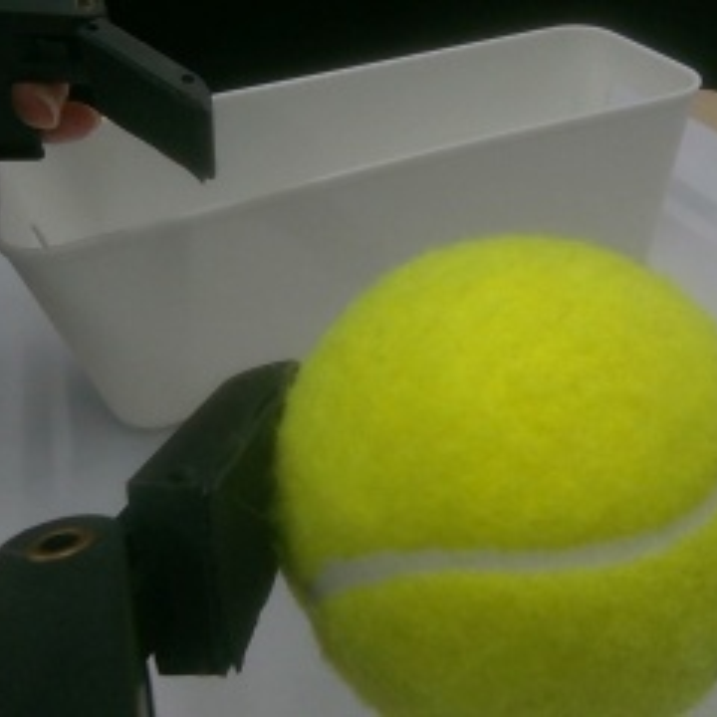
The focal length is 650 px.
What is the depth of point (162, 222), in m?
0.204
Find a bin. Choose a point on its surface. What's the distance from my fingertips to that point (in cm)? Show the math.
Where the fingertips would meet: pixel (503, 408), depth ≈ 11.2 cm
Bin: pixel (270, 282), depth ≈ 23.6 cm
Ahead = object depth − fingertip depth = 23.6 − 11.2 = 12.4 cm
Right of the fingertips ≈ -7.5 cm
Down from the fingertips ≈ -3.7 cm
Straight-line distance = √(ahead² + right² + down²) = √(12.4² + (-7.5)² + (-3.7)²) = 15.0 cm
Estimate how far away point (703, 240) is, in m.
0.357
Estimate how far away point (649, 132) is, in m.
0.273
